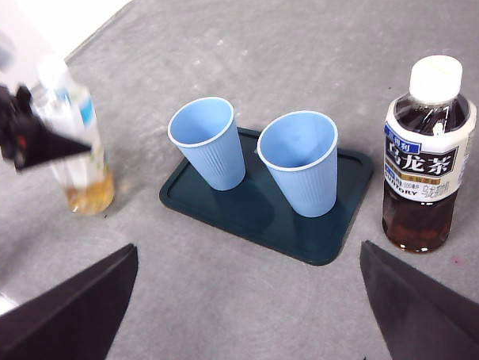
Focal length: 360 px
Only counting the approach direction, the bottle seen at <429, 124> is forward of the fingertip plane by 14.0 centimeters.
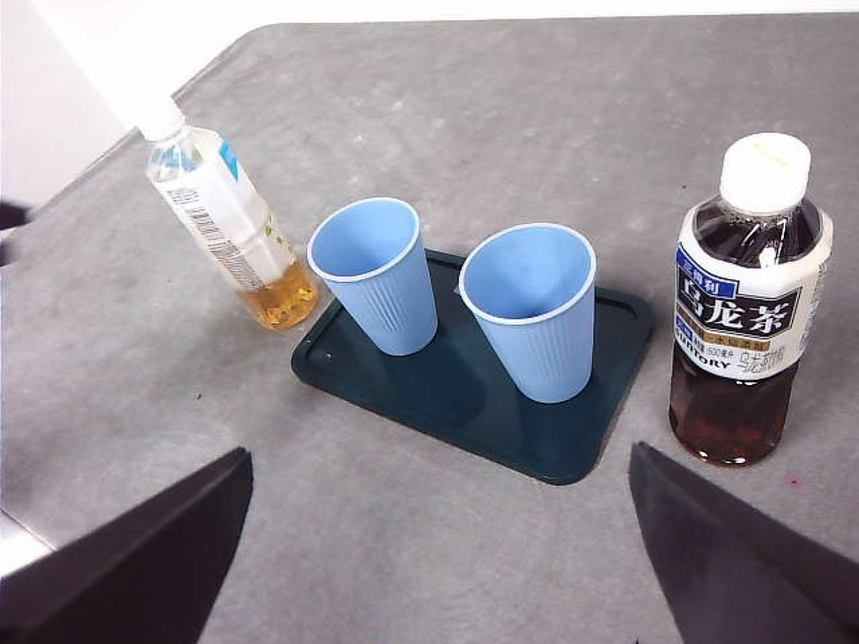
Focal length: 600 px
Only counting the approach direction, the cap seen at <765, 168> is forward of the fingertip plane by 13.5 centimeters.
